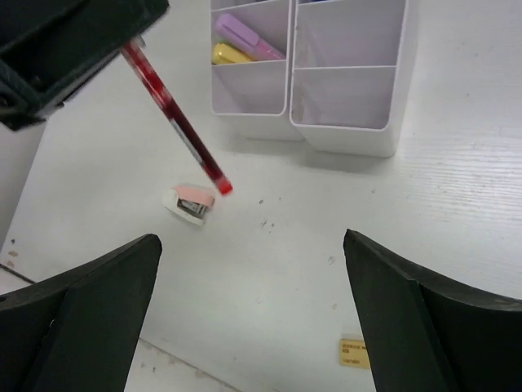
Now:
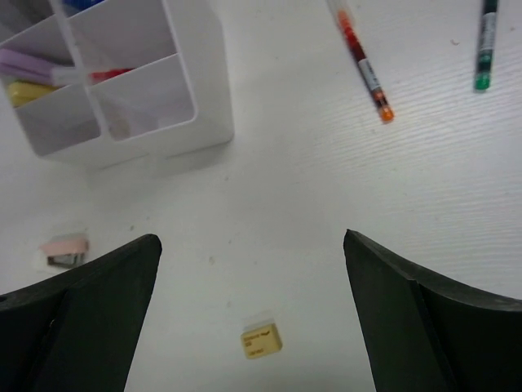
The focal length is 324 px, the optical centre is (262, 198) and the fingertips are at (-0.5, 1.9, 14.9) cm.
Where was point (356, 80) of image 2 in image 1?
out of view
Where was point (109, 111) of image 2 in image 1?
[297, 95]
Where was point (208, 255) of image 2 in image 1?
[329, 254]
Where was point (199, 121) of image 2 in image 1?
[385, 132]
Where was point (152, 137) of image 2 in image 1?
[328, 131]
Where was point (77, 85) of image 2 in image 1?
[280, 62]
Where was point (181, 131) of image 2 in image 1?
[359, 135]
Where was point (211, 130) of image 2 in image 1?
[385, 143]
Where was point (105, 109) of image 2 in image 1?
[295, 91]
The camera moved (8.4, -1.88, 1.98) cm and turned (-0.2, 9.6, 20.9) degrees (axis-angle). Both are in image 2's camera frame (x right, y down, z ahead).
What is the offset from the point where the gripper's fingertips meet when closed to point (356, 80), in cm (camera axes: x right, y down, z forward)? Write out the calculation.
Same point in image 1: out of view, so can't triangulate
Depth by eye ≈ 28.9 cm
Right of the camera = (x - centre x) * depth / focal length = (356 - 262) * 28.9 / 324 = 8.4 cm
Down from the camera = (y - centre y) * depth / focal length = (80 - 198) * 28.9 / 324 = -10.5 cm
From the fingertips = (right, down, depth) - fingertips = (8.4, -10.5, 28.9) - (-0.5, 1.9, 14.9) = (8.9, -12.4, 14.0) cm
Between the fingers? no
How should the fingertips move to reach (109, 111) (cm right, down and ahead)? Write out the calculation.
Same point in image 1: (297, 95)
Lens distortion: small
Without the rotation = (297, 95) rotated by (0.2, -9.6, -20.9) degrees = (204, 97)
Shift in x = 204 - 109 = 95 px
Pixels from centre = 204 - 262 = -58 px
Depth = (focal length * move right - pixels from centre * move ahead) / shift = (324 * 8.4 - (-58) * 1.98) / 95 = (2721.6 - (-114.84)) / 95 = 2836.44 / 95 = 29.9 cm
Right of the camera ≈ -14.3 cm
Down from the camera ≈ -8.1 cm
From the fingertips = (right, down, depth) - fingertips = (-14.3, -8.1, 29.9) - (-0.5, 1.9, 14.9) = (-13.8, -10.0, 15.0) cm
Between the fingers? no
